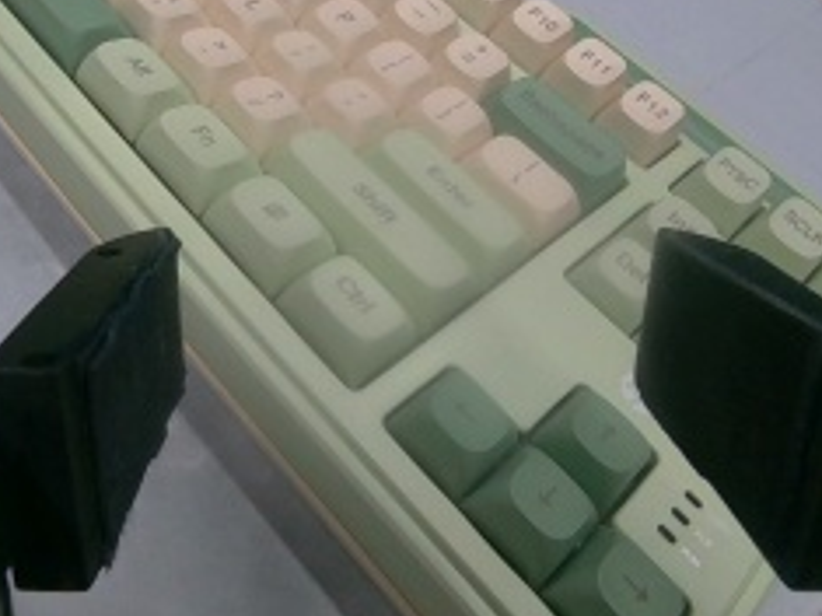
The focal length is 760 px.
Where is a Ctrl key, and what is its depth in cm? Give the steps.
Position in the image: (344, 313)
Edges: (310, 273), (389, 362)
Apparent size = √((389 − 310)² + (362 − 273)²) = 119 px
True size ≈ 2.2 cm
Distance from the camera = focal length × true size / apparent size = 760 × 2.2 / 119 = 14.1 cm
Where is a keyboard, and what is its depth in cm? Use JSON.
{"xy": [285, 78], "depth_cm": 17.8}
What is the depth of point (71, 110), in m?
0.161
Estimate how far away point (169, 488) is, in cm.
13.9
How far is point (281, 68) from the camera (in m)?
0.178
